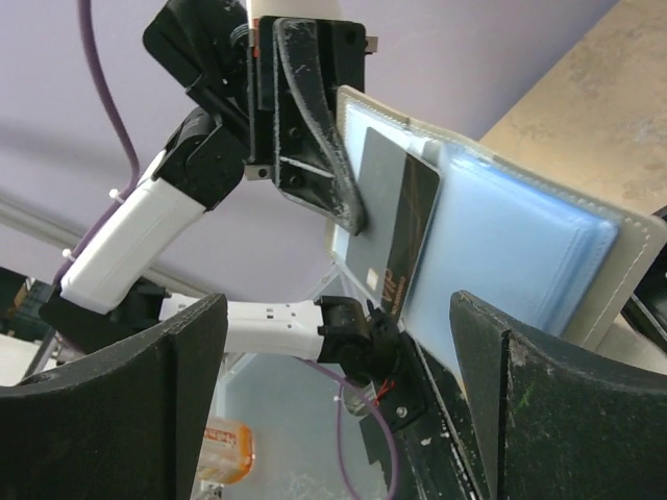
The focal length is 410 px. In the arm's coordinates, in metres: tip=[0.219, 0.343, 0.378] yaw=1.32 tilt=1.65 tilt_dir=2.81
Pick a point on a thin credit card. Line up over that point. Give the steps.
Thin credit card: at (399, 184)
Going straight down, the gripper lands: right of the picture
Offset right in the picture: about 0.027 m (as if seen from straight overhead; perspective puts the point's pixel left of the landing spot)
Offset up in the picture: about 0.055 m
Picture right, in the arm's axes = (cos(yaw), sin(yaw)) = (cos(1.32), sin(1.32)) = (0.248, 0.969)
Picture up, in the arm's axes = (-sin(yaw), cos(yaw)) = (-0.969, 0.248)
Move = offset right * picture right + offset up * picture up = 0.027 * (0.248, 0.969) + 0.055 * (-0.969, 0.248) = (-0.047, 0.040) m
Target = tip + move = (0.219, 0.343) + (-0.047, 0.040) = (0.172, 0.383) m
Length of the move = sqrt((-0.047)^2 + 0.040^2) = 0.062 m
Lined up already (within 0.02 m)? 0.062 >= 0.02, so no
